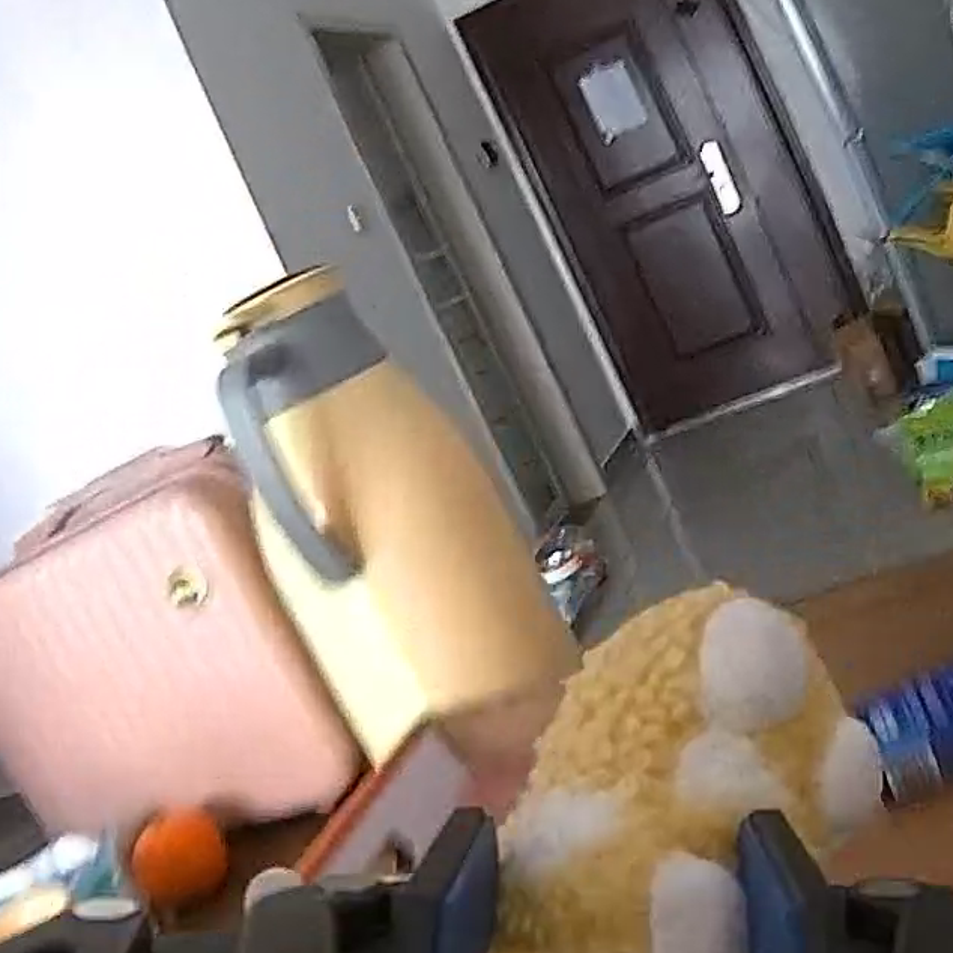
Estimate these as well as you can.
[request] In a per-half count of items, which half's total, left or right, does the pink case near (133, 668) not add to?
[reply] Right.
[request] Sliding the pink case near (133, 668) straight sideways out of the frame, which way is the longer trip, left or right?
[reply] Right.
